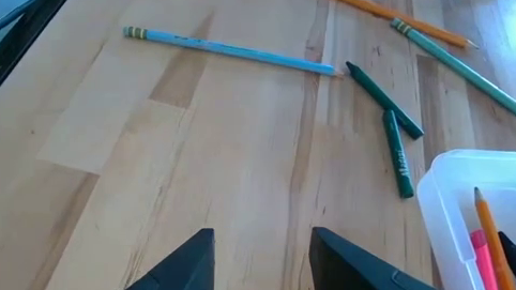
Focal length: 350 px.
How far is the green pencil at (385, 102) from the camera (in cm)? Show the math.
Real span ≈ 8.7 cm
Endpoints: (346, 62), (419, 136)
Span in pixels = √((419 - 346)² + (136 - 62)²) = 104 px
Distance = focal length × real span / span in pixels = 350 × 8.7 / 104 = 29.3 cm
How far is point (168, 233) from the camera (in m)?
0.209
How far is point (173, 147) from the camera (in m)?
0.239
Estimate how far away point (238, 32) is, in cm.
30.4
